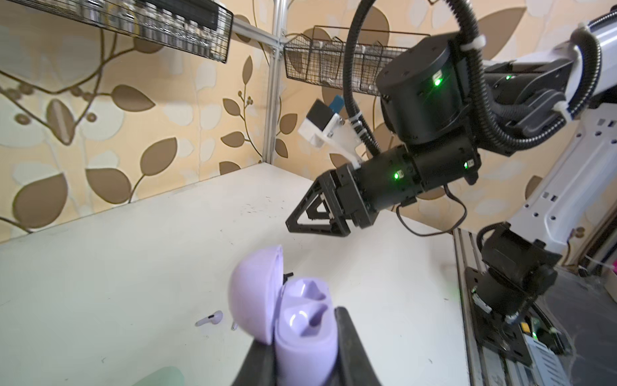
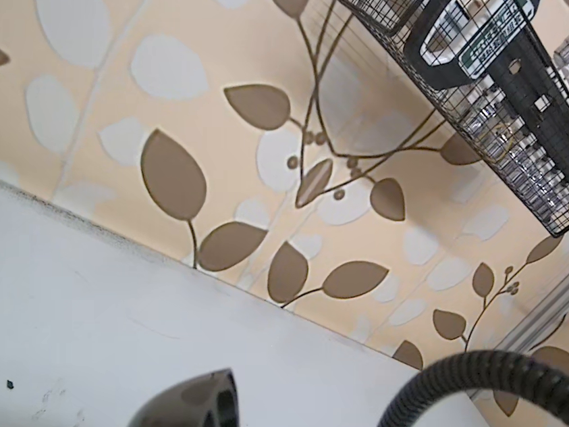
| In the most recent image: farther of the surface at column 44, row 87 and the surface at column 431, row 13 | The surface at column 44, row 87 |
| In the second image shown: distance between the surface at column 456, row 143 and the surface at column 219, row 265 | 38 cm |
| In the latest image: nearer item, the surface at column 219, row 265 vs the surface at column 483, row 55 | The surface at column 483, row 55 |
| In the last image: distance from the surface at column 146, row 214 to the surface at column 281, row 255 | 20 cm |
